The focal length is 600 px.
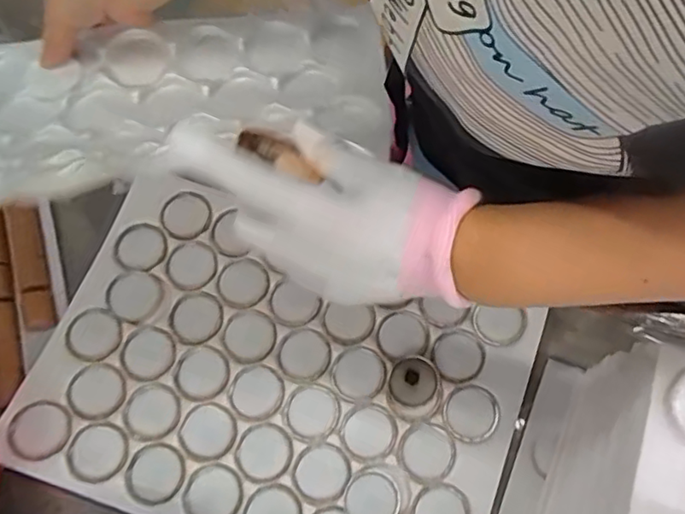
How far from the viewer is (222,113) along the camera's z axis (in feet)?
1.642

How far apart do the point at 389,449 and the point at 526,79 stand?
403 millimetres

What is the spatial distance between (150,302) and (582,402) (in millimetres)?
426

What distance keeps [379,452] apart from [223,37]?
39.2 centimetres

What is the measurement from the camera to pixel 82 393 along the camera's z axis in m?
0.597

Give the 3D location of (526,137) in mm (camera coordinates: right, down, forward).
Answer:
(82, -53, 256)

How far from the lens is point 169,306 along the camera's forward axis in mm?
621

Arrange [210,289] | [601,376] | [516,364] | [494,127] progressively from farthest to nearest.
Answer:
[210,289] → [516,364] → [601,376] → [494,127]

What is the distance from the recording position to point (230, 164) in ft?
0.972

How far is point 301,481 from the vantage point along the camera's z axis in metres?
0.545

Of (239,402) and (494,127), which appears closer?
(494,127)

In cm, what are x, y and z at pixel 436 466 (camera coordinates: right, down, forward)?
(8.7, 19.1, 53.6)

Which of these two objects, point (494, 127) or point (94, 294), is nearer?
point (494, 127)

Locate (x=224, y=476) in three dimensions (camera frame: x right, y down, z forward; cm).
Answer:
(-10.3, 19.7, 55.7)

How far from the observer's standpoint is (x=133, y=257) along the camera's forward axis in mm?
636

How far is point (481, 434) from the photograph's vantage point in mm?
537

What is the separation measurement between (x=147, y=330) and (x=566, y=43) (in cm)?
51.2

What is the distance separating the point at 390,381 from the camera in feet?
1.842

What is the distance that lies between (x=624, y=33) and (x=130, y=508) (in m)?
0.548

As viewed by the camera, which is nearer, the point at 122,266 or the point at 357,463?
the point at 357,463

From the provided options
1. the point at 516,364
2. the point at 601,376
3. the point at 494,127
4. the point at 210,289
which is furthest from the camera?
the point at 210,289

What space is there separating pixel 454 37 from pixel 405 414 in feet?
1.281

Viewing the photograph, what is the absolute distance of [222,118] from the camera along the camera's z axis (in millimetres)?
496
